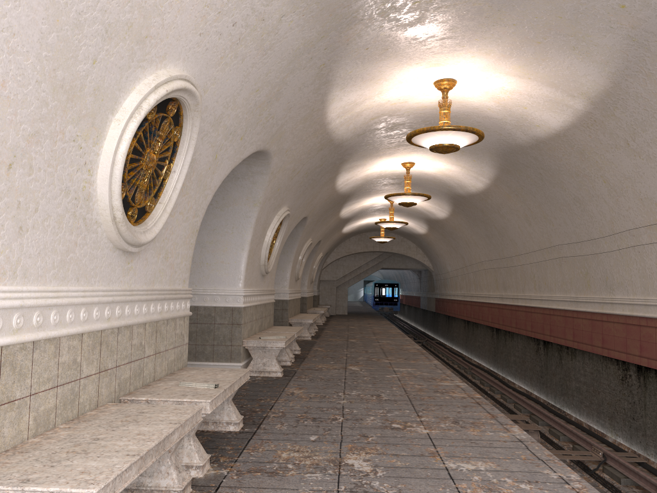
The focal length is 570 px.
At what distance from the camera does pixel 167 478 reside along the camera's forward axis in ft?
10.9

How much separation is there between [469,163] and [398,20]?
614 centimetres

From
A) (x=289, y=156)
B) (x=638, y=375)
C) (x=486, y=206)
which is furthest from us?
(x=486, y=206)

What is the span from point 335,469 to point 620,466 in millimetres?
4991

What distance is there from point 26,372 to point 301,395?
4298mm

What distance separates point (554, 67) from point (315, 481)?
17.2 ft

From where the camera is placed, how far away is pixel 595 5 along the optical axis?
5.15 m

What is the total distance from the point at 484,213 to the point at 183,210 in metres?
10.4

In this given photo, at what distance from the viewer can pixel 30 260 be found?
106 inches

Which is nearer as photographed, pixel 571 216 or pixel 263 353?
pixel 263 353

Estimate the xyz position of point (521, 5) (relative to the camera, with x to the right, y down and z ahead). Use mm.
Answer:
(1843, -2303, 5440)

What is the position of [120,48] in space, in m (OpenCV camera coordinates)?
(-1.08, -1.03, 2.96)

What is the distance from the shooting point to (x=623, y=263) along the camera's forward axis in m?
8.37

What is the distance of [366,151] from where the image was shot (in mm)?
10589

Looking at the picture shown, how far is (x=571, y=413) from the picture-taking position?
10.6 m

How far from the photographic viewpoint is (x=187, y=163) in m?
4.30

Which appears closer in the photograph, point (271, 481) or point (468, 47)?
point (271, 481)

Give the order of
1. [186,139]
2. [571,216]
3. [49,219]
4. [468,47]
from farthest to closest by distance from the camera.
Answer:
[571,216] > [468,47] > [186,139] > [49,219]

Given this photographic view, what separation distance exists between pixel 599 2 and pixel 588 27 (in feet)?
1.47

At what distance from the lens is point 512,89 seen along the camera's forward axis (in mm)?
7407

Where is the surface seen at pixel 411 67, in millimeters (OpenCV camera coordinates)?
(1007, -2165, 6895)

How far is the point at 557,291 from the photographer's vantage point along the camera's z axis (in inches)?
439

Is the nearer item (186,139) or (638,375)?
(186,139)
